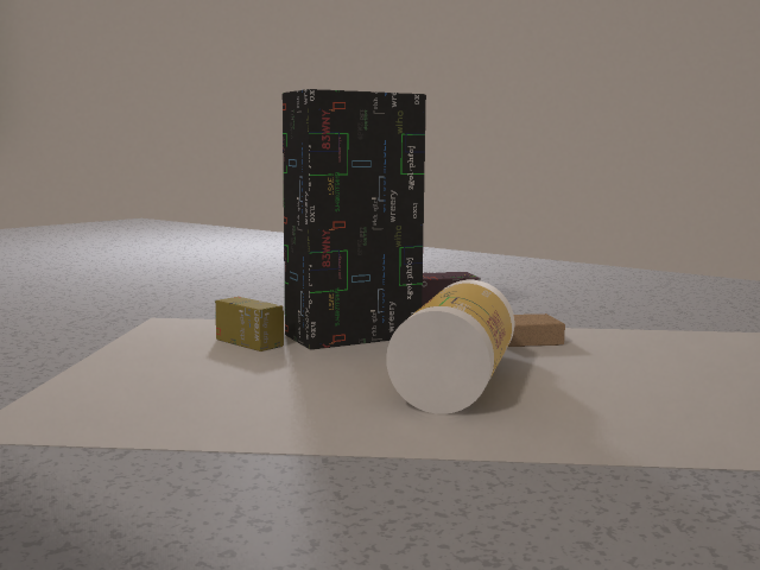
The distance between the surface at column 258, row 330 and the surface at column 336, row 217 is 10 centimetres.
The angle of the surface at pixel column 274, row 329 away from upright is 0 degrees.
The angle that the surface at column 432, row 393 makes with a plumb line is 0 degrees.
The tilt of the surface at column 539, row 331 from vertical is 1 degree.
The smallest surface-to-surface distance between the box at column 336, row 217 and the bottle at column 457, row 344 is 4 centimetres.
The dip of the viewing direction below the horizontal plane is 10 degrees.
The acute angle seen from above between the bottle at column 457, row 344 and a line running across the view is 74 degrees.
